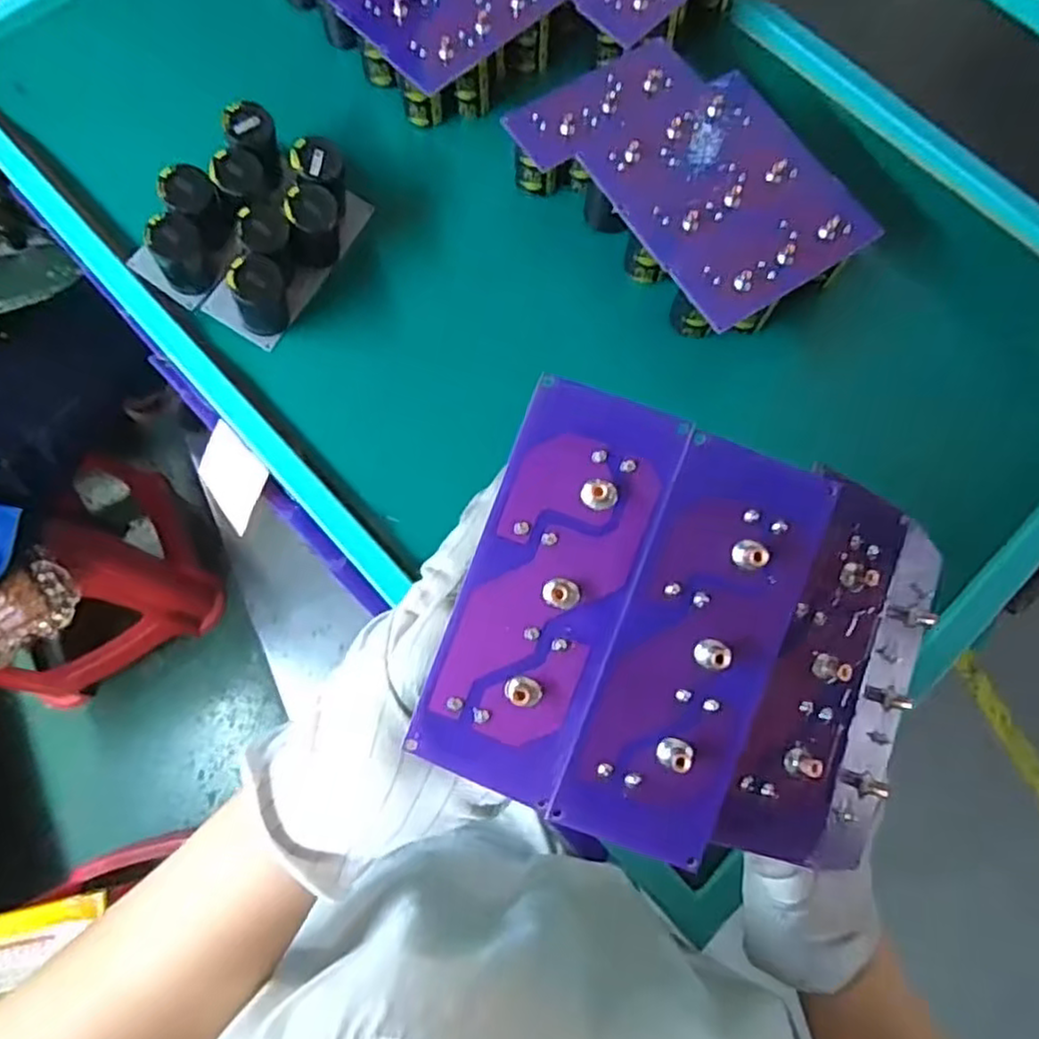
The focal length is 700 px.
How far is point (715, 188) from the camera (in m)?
0.47
